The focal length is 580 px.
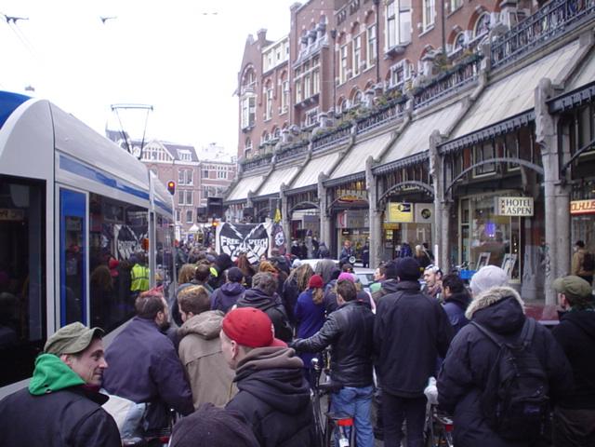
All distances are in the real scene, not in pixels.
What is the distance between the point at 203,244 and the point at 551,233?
2586cm

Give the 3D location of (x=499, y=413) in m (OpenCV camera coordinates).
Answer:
(1.23, 1.16, 3.52)

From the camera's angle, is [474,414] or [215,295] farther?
[215,295]

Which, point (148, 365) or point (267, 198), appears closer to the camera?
point (148, 365)

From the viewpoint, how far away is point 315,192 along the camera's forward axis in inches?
1109

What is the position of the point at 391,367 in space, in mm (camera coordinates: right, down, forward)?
(801, 1219, 4906)

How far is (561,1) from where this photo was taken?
1388 centimetres

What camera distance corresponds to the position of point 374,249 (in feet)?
72.9

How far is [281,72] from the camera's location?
177 ft

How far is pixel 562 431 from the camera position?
13.8ft

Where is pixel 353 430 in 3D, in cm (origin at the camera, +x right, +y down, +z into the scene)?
(51, 188, 526)

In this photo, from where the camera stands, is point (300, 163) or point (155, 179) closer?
point (155, 179)

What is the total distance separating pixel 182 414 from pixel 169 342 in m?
0.51

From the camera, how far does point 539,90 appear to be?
1166 cm

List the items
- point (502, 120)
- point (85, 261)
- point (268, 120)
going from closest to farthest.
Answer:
point (85, 261)
point (502, 120)
point (268, 120)

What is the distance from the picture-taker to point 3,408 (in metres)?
2.59

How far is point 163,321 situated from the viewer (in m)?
4.50

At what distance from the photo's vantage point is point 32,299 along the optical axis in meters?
4.82

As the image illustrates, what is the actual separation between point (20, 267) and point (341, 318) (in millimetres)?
2747

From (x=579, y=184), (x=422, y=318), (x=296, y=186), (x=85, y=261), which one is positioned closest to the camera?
(x=422, y=318)

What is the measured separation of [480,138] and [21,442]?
13149mm

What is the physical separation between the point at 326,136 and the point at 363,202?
409 cm

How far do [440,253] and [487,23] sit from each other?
598 inches
